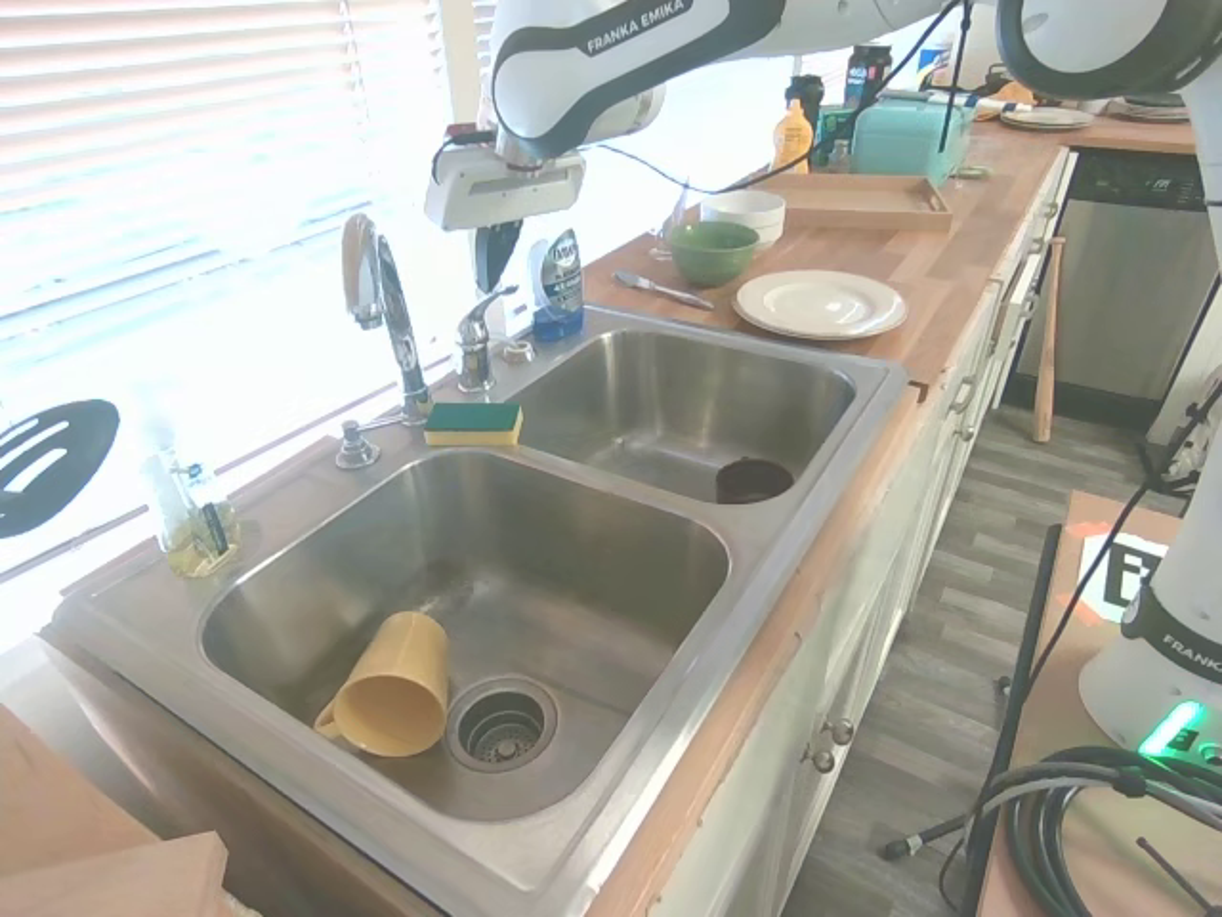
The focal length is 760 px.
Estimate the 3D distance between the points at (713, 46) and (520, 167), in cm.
28.4
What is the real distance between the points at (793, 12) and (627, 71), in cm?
12.6
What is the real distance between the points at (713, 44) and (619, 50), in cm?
7.3
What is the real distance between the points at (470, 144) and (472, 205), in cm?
5.9
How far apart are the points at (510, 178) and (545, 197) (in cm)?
6.2
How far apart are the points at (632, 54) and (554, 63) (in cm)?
6.6
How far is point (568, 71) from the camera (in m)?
0.594
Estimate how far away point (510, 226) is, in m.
0.849
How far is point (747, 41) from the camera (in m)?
0.545
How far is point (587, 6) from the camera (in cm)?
67.0
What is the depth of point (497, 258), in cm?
86.8
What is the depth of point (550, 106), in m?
0.608
